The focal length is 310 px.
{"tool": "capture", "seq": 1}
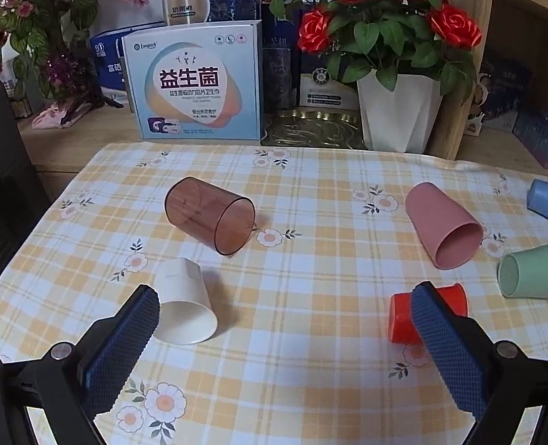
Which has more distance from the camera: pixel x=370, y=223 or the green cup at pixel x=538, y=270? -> pixel x=370, y=223
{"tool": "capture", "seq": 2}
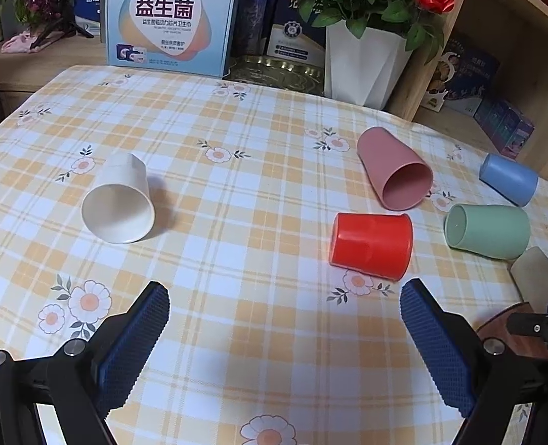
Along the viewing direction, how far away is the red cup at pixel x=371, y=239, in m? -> 0.255 m
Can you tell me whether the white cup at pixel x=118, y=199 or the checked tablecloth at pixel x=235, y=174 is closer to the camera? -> the white cup
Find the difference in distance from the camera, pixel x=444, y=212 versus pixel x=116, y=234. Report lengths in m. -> 0.125 m
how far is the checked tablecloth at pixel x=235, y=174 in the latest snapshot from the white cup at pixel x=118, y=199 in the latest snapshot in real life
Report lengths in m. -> 0.143 m
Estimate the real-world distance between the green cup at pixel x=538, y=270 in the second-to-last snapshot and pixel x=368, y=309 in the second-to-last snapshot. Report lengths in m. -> 0.211 m
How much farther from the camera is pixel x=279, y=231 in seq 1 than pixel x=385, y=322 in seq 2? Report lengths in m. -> 0.131 m
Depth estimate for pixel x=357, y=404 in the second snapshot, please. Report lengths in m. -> 0.207 m
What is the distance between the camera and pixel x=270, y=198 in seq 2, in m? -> 0.336 m
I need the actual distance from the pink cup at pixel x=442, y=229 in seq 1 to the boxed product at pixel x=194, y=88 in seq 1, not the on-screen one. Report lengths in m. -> 0.491 m
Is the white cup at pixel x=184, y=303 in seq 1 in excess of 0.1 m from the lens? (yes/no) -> yes
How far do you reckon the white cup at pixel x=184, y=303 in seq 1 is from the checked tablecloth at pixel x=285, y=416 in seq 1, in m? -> 0.130 m
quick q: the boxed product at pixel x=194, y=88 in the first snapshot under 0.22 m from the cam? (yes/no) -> no
